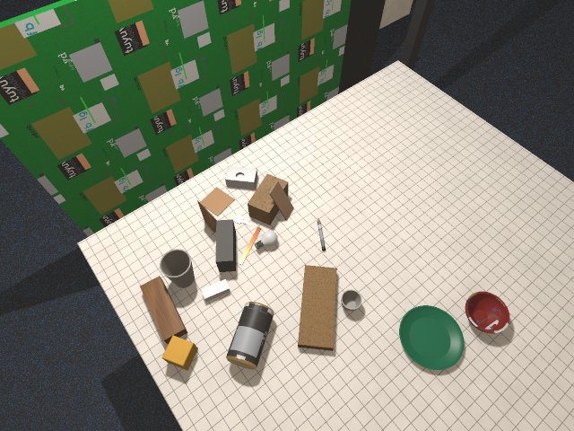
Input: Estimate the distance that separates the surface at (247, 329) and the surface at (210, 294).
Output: approx. 5 inches
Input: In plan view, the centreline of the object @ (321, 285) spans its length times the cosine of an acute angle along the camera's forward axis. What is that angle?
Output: approx. 6 degrees
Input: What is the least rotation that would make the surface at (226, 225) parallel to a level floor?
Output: approx. 0 degrees
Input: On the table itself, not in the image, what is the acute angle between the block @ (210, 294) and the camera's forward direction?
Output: approx. 65 degrees
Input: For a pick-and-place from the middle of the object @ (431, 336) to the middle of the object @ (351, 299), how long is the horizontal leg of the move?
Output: approx. 7 inches
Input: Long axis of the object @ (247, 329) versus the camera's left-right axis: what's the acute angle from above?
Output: approx. 74 degrees
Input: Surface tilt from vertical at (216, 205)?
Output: approx. 90 degrees
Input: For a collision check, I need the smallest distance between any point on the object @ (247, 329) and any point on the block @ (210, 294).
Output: approx. 2 inches
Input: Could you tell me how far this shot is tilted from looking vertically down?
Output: approx. 32 degrees
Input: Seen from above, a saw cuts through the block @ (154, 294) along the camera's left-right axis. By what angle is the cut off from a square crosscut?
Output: approx. 31 degrees
